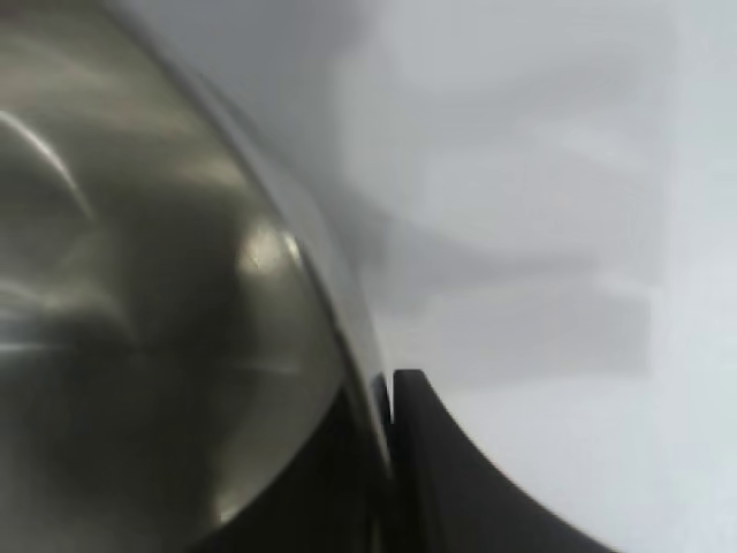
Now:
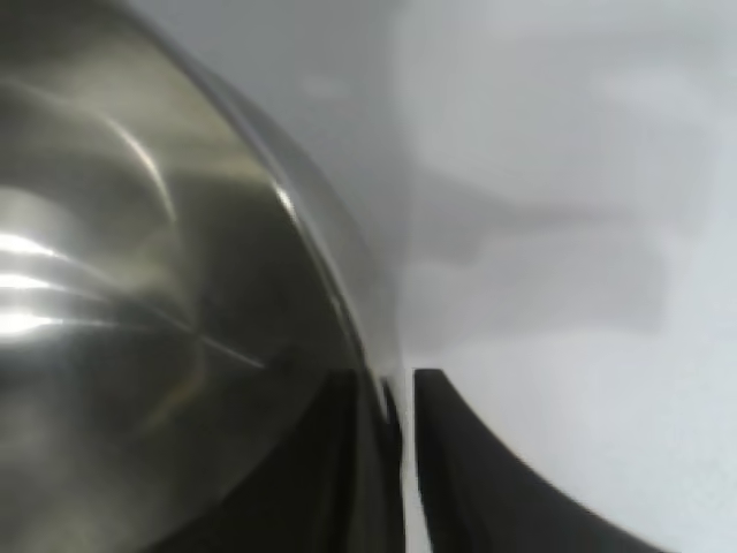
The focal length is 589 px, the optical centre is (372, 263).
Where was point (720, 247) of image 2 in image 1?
[401, 165]
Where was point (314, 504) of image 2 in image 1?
on the gripper
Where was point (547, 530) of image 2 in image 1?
on the gripper
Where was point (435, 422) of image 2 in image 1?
on the gripper
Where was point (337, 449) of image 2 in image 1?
on the gripper
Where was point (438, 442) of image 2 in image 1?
on the gripper
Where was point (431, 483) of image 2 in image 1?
on the gripper
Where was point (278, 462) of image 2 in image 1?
on the gripper
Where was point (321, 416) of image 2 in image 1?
on the gripper
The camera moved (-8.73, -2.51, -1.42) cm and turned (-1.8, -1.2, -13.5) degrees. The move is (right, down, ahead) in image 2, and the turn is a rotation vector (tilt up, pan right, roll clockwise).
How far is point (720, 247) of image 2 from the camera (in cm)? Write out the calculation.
Match in image 1: (401, 165)
Lens distortion: small
Without the rotation = (401, 165) rotated by (1.8, 1.2, 13.5) degrees = (438, 157)
Disparity in x = 438 - 720 = -282 px
Pixels from centre = 438 - 372 = 66 px
Depth = (focal length * move right - pixels from centre * move ahead) / disparity = (589 * (-8.73) - 66 * (-1.42)) / (-282) = (-5141.97 - (-93.72)) / (-282) = -5048.25 / (-282) = 17.9 cm
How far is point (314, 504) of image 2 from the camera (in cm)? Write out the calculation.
Match in image 1: it moves with the camera, so can't triangulate
Estimated depth ≈ 7.4 cm
